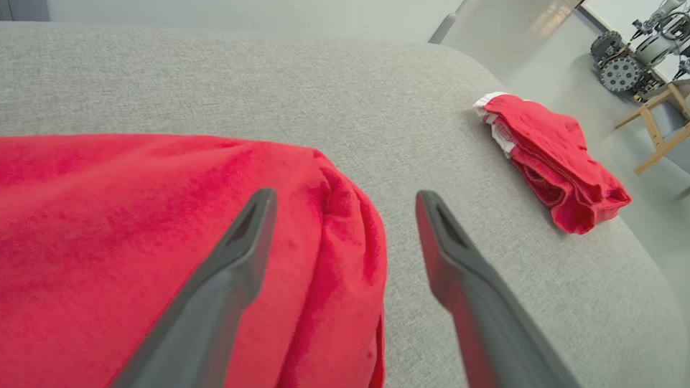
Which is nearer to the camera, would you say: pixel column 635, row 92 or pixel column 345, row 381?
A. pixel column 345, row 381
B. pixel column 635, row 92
A. pixel column 345, row 381

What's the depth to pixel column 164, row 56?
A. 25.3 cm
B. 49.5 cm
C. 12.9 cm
A. 25.3 cm

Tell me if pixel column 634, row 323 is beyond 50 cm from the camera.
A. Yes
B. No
B. No

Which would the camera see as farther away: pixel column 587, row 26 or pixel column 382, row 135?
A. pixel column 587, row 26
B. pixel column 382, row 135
A. pixel column 587, row 26

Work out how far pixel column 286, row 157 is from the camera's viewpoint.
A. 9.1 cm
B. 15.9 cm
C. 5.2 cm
B. 15.9 cm

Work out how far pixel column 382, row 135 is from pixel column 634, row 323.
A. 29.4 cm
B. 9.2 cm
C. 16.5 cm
A. 29.4 cm

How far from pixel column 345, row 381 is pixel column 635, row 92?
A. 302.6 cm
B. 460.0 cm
A. 302.6 cm

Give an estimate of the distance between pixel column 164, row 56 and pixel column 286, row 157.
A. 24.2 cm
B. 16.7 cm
B. 16.7 cm

